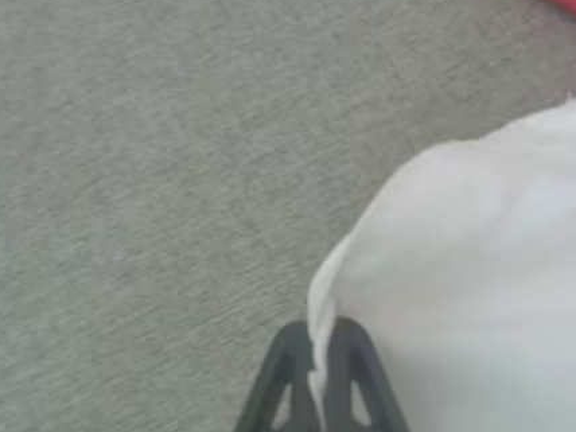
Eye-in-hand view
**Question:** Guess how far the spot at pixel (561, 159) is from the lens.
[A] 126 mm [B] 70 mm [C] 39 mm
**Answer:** A

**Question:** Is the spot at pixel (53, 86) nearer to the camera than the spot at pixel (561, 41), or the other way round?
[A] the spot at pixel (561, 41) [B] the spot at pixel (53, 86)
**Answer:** A

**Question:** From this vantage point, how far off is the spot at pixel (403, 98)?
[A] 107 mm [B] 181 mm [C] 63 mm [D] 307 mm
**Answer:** B

